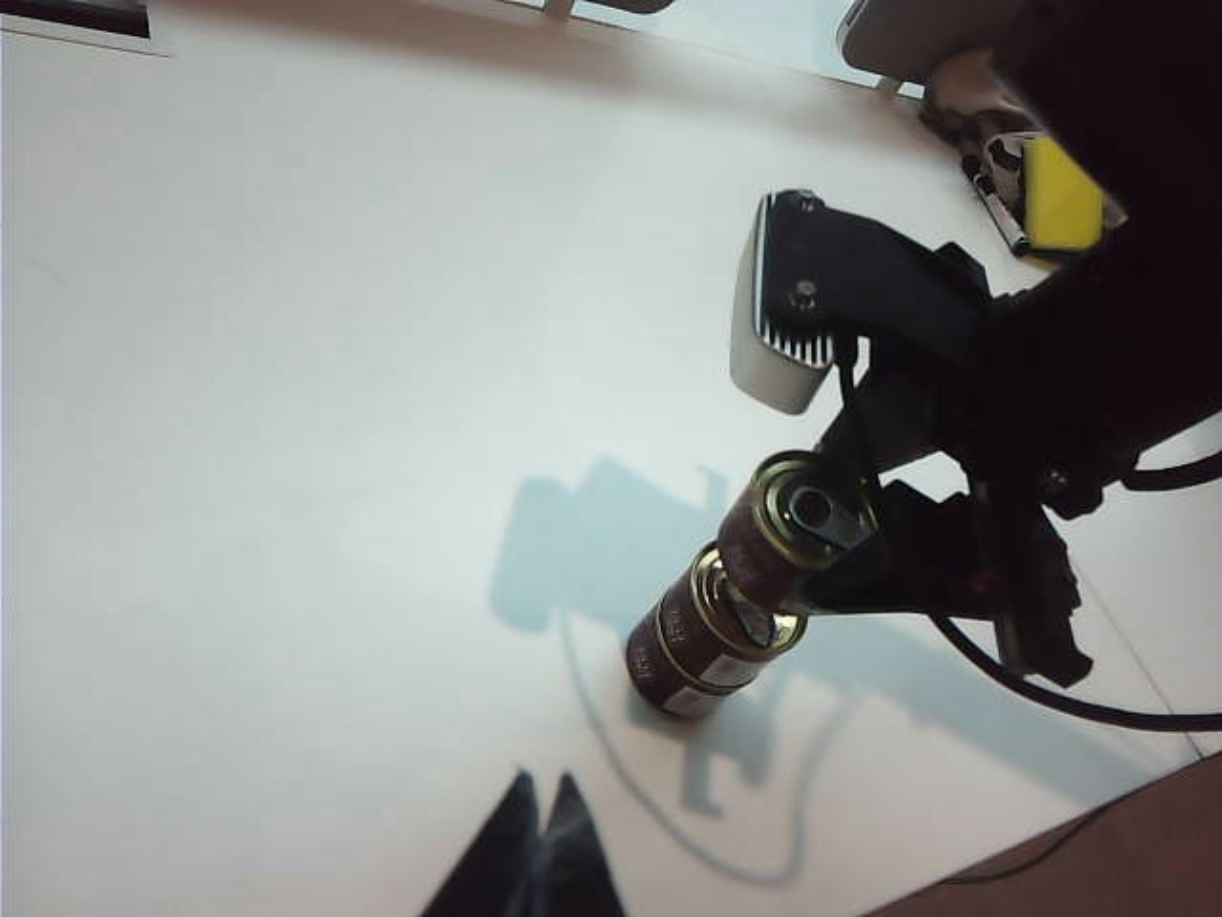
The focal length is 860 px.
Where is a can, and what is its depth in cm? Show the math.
Pixel: (799, 514)
Opposite edges: (725, 572), (847, 473)
Apparent size = √((847 - 725)² + (572 - 473)²) = 157 px
True size ≈ 5.9 cm
Depth = focal length · true size / apparent size = 860 · 5.9 / 157 = 32.3 cm
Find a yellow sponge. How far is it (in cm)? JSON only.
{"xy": [1062, 220], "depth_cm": 84.3}
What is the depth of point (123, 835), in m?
0.28
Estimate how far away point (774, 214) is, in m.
0.24
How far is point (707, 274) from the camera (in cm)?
60.5
